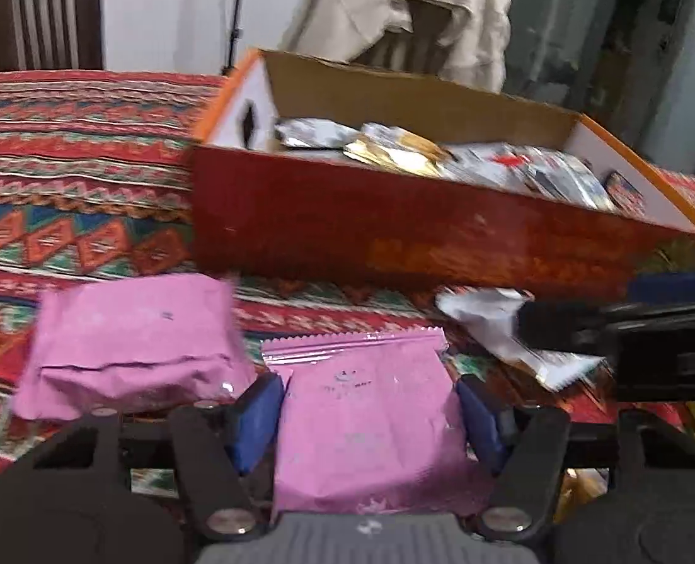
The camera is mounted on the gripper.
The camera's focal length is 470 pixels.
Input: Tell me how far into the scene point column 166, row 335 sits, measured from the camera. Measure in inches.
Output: 6.7 inches
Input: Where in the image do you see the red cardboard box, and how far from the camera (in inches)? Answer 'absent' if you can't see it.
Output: column 438, row 233, 8.9 inches
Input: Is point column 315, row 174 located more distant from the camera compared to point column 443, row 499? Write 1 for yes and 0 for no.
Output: 1
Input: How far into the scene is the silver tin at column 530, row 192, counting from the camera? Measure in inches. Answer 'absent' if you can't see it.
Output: absent
